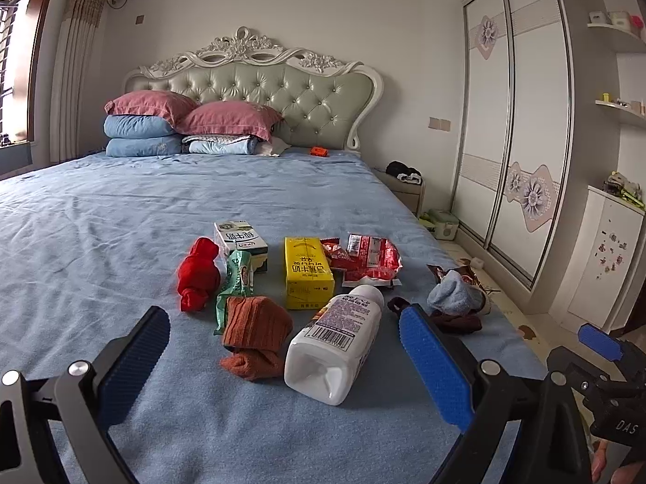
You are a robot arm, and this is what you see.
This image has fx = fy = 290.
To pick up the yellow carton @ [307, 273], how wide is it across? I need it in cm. Probably around 5.0 centimeters.
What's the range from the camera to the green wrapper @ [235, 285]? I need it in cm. Close to 27.6 centimeters.
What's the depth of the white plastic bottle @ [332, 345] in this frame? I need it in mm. About 174 millimeters from the camera.
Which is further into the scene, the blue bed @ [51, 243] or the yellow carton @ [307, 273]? My answer is the blue bed.
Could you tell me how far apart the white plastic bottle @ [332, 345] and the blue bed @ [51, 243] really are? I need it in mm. approx 504 millimeters
